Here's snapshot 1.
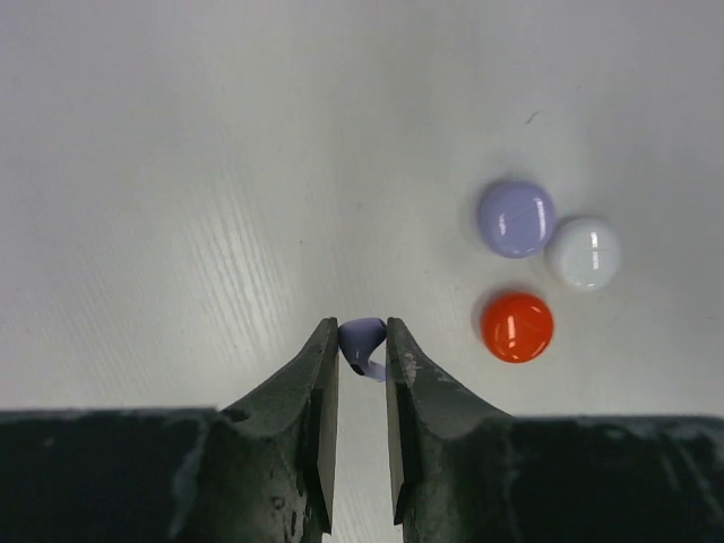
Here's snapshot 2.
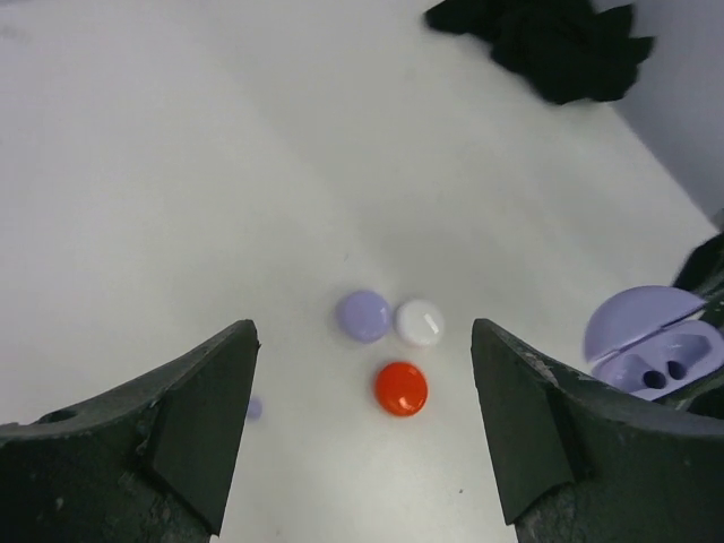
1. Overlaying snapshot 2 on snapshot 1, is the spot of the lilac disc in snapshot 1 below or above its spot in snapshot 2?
Above.
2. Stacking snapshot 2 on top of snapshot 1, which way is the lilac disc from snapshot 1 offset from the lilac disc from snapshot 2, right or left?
Right.
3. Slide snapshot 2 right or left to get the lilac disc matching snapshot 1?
Right.
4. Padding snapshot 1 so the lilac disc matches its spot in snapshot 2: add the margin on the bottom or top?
Top.
